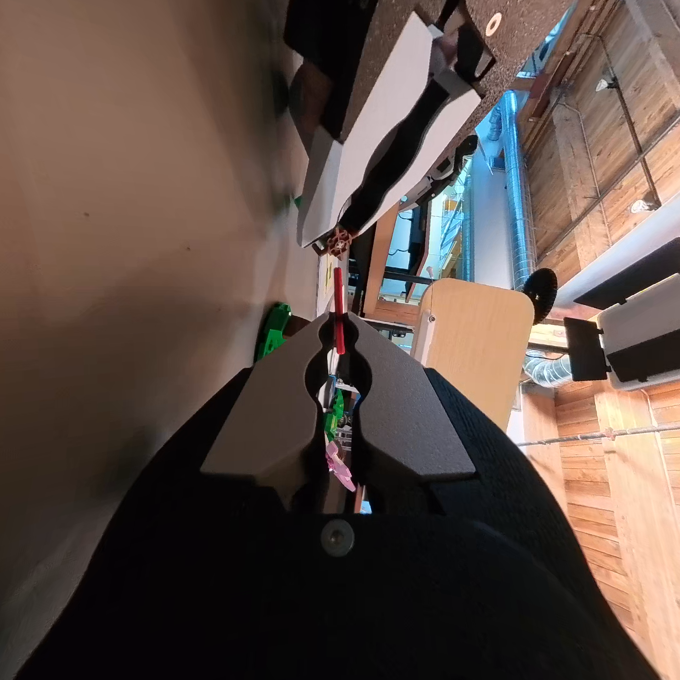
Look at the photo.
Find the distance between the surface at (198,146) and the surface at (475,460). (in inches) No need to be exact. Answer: About 4 in, straight-line.
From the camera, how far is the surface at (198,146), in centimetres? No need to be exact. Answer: The surface at (198,146) sits about 8 cm away.
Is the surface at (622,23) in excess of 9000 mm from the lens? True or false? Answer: false
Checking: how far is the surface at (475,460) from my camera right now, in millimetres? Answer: Around 67 mm.
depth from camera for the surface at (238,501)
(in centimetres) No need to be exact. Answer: Looks like 6 cm.
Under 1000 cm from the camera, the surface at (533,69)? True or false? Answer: true
